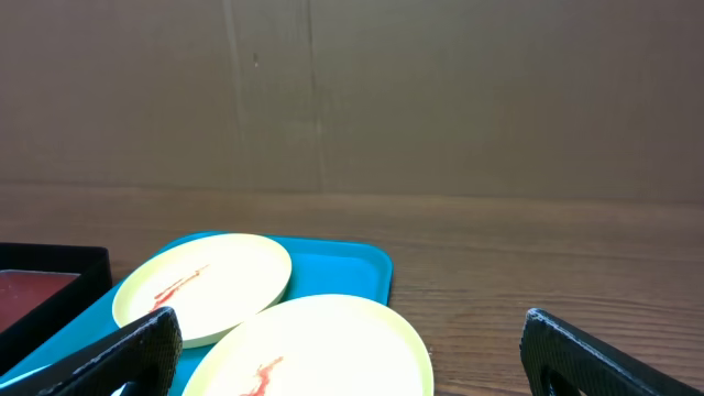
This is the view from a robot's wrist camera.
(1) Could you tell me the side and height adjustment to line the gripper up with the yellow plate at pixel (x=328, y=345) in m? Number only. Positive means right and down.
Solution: [-0.019, 0.176]
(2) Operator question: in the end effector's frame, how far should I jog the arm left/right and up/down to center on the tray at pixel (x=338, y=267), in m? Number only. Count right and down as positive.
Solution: [-0.015, 0.183]
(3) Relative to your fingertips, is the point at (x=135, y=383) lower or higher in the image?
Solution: lower
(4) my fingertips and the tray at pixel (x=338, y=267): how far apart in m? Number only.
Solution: 0.336
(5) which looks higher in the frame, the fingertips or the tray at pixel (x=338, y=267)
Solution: the tray at pixel (x=338, y=267)
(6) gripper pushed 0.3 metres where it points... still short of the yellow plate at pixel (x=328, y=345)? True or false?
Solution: false
